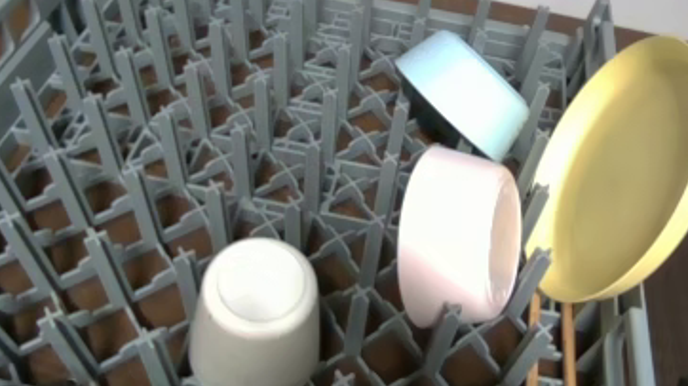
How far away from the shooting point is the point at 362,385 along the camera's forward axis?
408 mm

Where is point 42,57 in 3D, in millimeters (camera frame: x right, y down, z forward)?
(-257, -116, 539)

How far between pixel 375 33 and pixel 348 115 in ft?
0.398

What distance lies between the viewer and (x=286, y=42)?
0.497 meters

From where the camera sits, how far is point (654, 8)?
0.660m

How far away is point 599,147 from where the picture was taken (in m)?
0.455

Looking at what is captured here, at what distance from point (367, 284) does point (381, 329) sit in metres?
0.033

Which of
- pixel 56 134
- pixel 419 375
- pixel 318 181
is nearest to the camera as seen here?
pixel 419 375

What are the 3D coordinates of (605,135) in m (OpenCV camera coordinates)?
(0.196, -0.043, 0.452)

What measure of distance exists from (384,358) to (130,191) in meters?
0.203

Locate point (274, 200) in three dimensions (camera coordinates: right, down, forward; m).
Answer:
(-0.054, 0.006, 0.490)

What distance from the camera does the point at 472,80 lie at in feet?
1.446

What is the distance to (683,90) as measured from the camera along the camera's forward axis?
0.370 m

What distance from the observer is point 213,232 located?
0.429 m

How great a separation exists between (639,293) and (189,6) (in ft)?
1.533

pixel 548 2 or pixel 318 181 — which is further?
pixel 548 2

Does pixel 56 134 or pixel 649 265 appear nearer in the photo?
pixel 649 265

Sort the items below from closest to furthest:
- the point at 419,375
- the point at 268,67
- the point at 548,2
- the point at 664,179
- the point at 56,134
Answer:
the point at 664,179, the point at 419,375, the point at 56,134, the point at 268,67, the point at 548,2

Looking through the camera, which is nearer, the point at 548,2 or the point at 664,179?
the point at 664,179

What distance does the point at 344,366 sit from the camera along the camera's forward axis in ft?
1.354

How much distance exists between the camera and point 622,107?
17.24 inches

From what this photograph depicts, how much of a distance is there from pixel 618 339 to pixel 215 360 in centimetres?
24.1

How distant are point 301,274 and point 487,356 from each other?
6.68 inches
